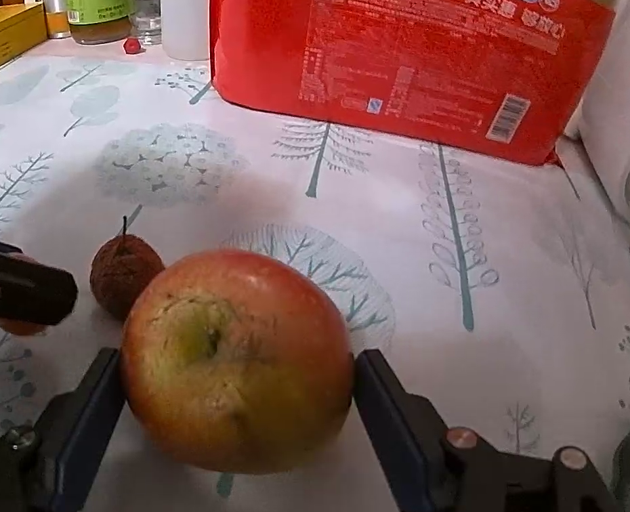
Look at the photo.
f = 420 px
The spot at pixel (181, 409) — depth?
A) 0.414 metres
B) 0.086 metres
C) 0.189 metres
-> B
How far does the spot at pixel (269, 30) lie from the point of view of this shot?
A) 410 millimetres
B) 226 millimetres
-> B
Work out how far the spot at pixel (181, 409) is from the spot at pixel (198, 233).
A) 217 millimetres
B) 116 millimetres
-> B
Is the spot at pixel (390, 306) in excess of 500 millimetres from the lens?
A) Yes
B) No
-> B
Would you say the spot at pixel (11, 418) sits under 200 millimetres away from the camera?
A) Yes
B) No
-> A
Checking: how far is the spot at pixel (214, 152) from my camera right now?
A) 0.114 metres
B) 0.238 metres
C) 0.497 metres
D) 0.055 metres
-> B
